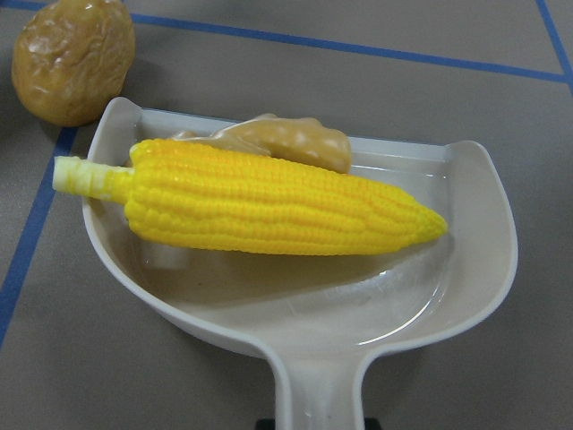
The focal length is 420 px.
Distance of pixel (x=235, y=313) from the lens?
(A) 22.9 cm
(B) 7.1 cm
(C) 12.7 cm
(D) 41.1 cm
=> (A) 22.9 cm
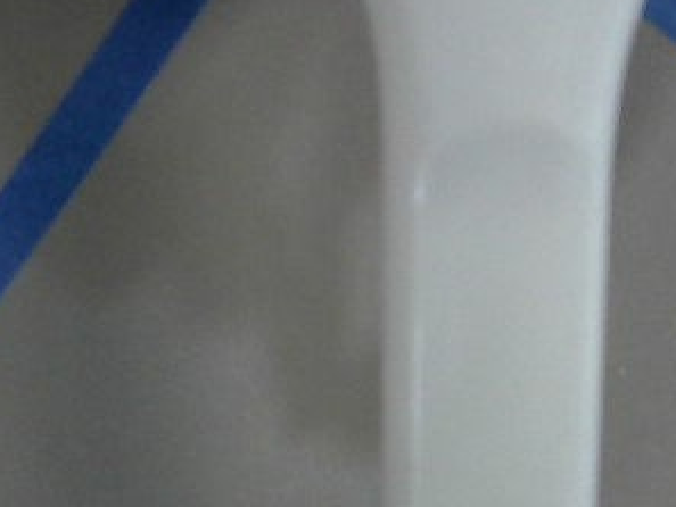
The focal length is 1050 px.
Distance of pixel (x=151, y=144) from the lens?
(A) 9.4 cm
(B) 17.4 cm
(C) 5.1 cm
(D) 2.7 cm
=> (B) 17.4 cm
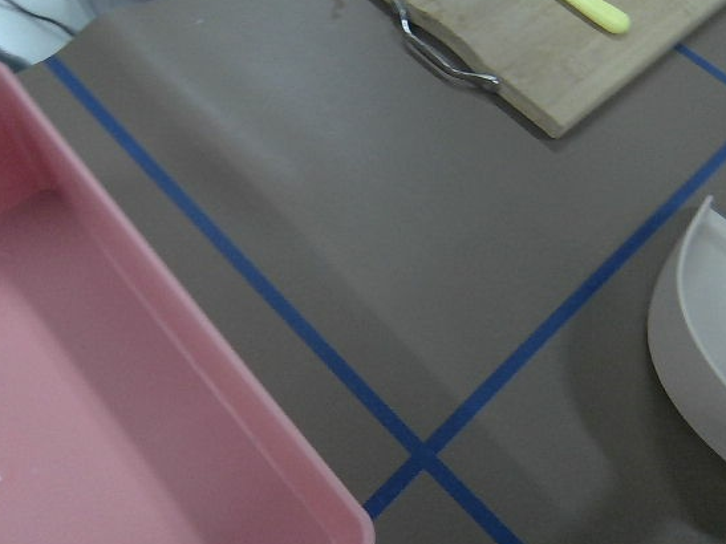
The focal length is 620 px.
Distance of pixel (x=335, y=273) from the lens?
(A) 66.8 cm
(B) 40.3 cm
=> (B) 40.3 cm
